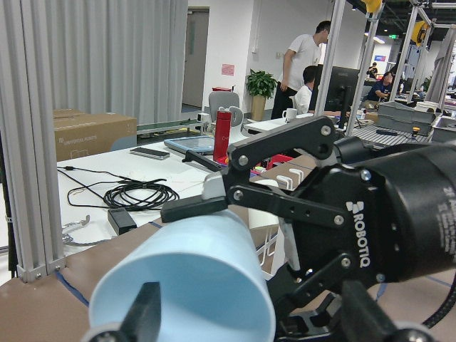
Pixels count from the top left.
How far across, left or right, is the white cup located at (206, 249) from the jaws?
Left 0.8 in.

